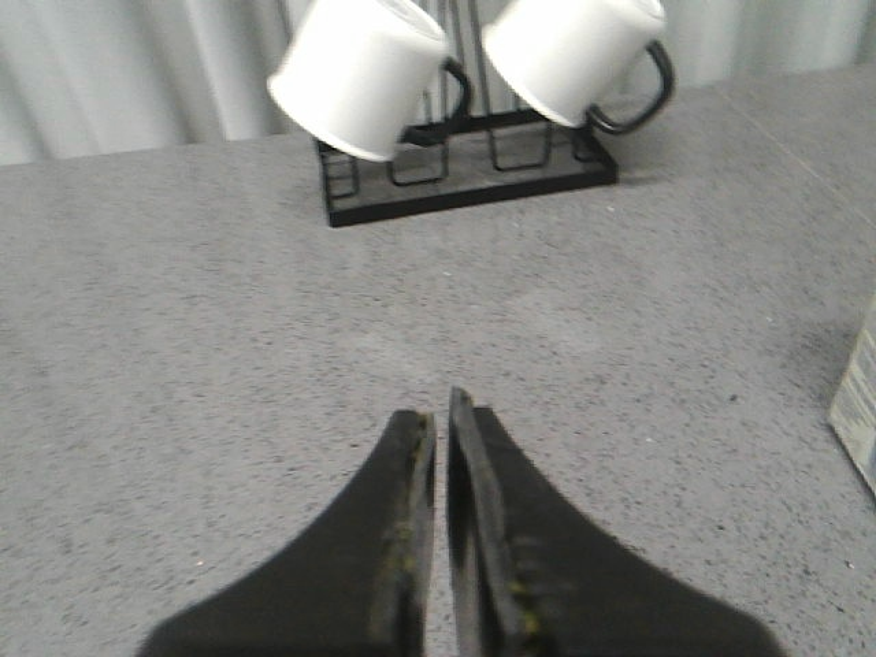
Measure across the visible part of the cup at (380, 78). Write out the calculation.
True span: about 12.7 cm
Edge pixels: (297, 31), (459, 123)
Apparent span = sqrt((459 - 297)^2 + (123 - 31)^2) = 186 px
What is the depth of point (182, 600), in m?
0.281
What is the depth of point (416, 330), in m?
0.408
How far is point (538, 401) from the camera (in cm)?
35.5
